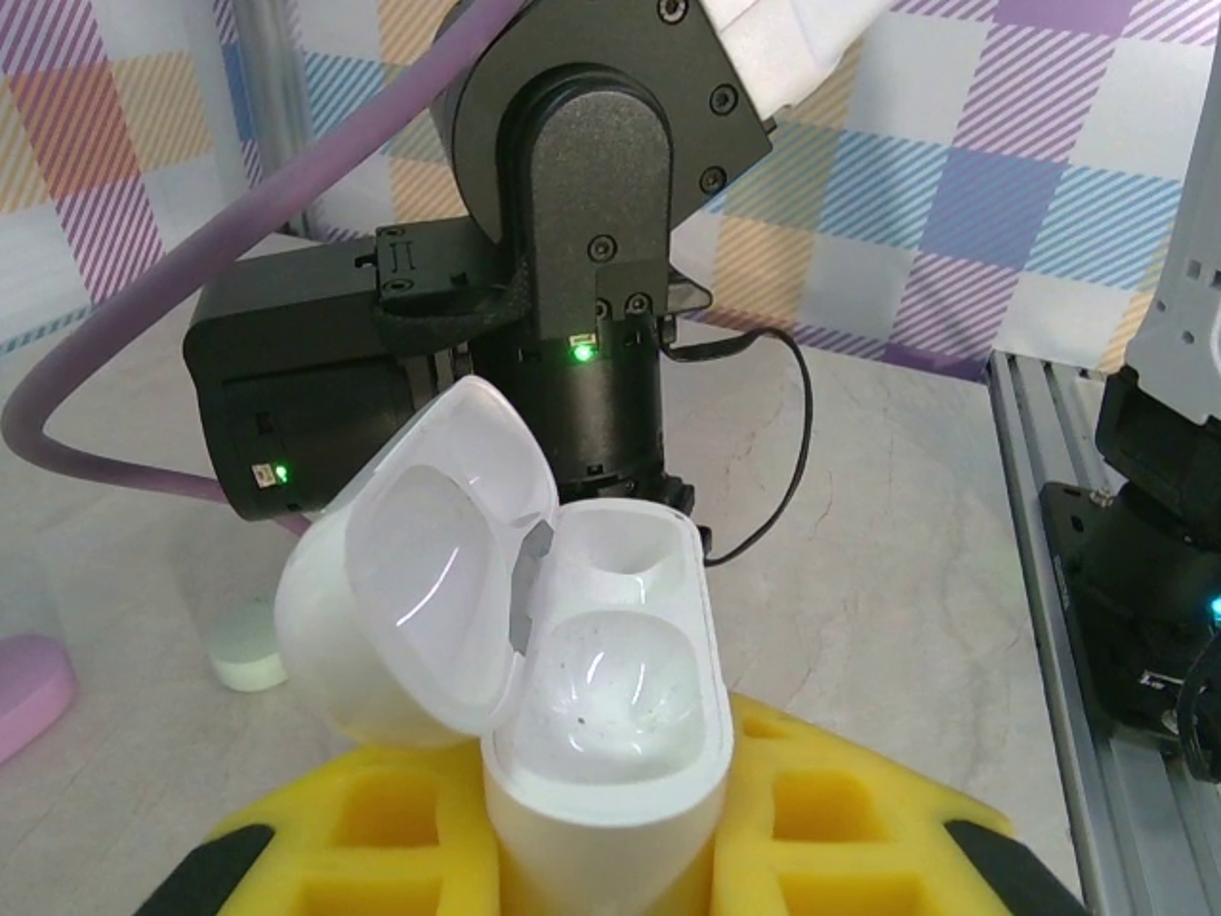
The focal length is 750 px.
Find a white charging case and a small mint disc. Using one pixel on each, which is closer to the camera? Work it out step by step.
White charging case: at (607, 766), depth ≈ 5.9 cm
Small mint disc: at (250, 647), depth ≈ 32.0 cm
Depths: 5.9 < 32.0
Closer: white charging case
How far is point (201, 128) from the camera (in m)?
0.705
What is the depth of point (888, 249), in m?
0.662
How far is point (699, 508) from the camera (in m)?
0.460
